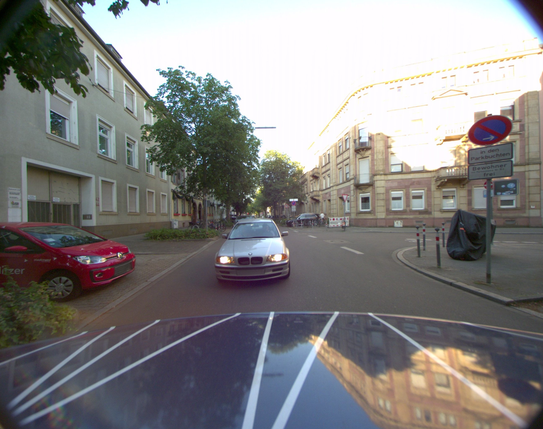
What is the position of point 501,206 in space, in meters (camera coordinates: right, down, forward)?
(19.26, -0.84, 16.03)

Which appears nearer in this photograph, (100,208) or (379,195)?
(100,208)

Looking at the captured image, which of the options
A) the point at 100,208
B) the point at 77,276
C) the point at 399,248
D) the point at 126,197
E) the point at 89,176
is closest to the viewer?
the point at 77,276

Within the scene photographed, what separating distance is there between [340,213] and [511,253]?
55.5 feet

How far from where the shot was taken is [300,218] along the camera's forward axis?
24335 mm

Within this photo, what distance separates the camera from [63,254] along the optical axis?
3567mm

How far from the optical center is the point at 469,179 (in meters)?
3.92

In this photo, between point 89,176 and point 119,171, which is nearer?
point 89,176

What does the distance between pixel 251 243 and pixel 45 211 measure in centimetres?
1109

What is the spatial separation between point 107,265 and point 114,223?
35.9 feet

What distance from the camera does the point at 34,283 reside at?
11.1 feet

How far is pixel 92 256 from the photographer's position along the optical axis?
401cm

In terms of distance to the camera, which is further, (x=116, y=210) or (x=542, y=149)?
(x=542, y=149)

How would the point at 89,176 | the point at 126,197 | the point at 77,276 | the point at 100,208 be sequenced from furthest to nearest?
the point at 126,197 → the point at 100,208 → the point at 89,176 → the point at 77,276

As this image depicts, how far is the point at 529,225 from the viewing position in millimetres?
15151

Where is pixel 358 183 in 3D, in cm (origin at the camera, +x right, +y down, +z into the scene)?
(868, -332, 1934)

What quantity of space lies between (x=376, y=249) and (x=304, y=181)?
31370mm

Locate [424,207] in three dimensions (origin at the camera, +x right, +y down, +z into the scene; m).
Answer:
(13.91, -0.81, 17.41)

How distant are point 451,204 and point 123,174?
2674 centimetres

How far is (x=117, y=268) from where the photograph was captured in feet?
13.9

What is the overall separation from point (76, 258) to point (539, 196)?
89.9ft

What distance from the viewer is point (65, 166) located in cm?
938

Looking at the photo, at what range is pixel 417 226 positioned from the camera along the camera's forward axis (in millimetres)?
17398
